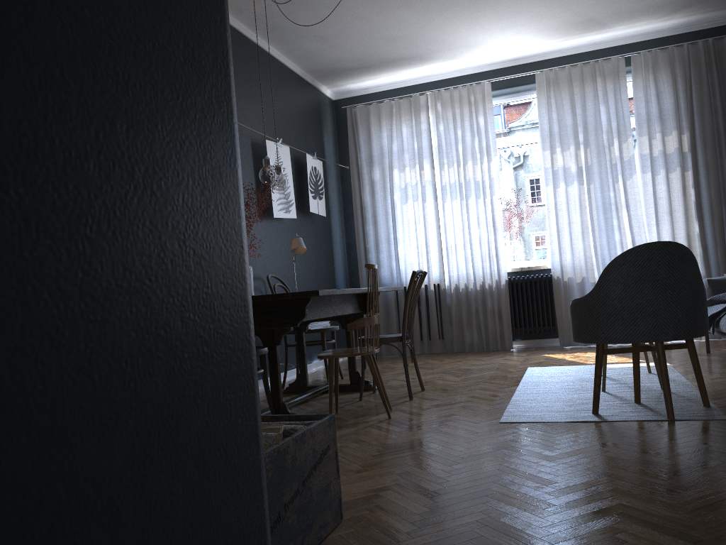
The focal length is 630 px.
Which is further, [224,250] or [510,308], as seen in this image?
[510,308]

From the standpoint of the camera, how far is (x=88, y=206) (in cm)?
90

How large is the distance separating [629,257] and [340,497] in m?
1.77

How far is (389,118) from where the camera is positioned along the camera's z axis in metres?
6.82

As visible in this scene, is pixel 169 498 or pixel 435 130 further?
pixel 435 130

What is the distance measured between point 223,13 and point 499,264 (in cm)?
538

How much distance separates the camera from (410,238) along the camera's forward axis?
678 centimetres

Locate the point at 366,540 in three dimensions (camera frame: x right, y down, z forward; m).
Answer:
(0.01, 0.71, 1.74)

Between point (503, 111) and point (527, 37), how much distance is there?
3.13 ft

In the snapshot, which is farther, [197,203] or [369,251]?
[369,251]

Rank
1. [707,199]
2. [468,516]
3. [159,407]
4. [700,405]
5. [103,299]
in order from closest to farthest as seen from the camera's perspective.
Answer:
[103,299], [159,407], [468,516], [700,405], [707,199]

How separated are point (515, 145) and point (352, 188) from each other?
1813 mm

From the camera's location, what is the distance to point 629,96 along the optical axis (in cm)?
642

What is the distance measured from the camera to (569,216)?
20.4 feet

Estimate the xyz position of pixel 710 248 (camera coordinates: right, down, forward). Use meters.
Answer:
(3.22, -0.32, 5.83)

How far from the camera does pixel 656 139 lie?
5.95 m

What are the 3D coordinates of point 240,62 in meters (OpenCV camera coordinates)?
(-1.01, -1.81, 5.19)

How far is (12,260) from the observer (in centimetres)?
77

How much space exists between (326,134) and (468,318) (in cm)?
254

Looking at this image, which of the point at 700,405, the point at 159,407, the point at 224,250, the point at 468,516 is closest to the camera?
the point at 159,407

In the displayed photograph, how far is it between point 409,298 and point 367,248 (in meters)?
2.99

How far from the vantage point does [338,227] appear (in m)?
7.03

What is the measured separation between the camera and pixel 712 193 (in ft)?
19.1
